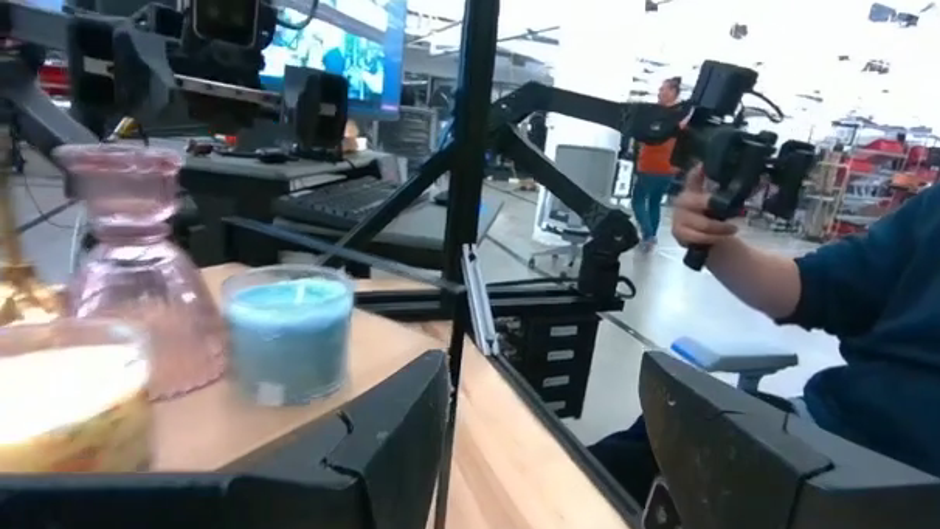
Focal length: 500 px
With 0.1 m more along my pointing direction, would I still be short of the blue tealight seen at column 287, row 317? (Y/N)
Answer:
N.
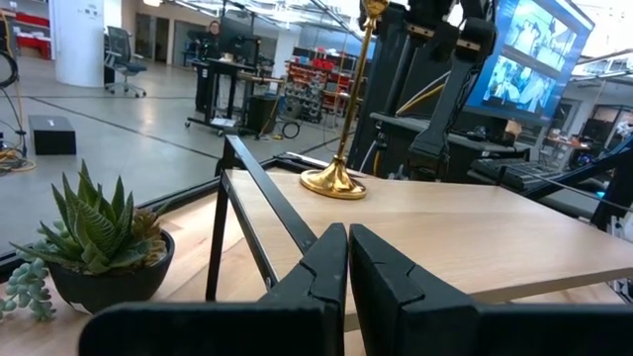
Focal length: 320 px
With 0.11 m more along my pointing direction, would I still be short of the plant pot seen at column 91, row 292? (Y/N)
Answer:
Y.
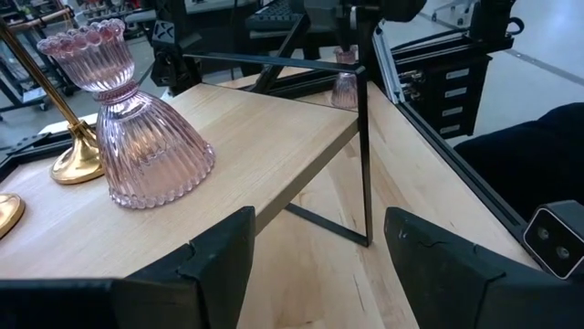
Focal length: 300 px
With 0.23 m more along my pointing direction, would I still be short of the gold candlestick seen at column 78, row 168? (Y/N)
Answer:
N.
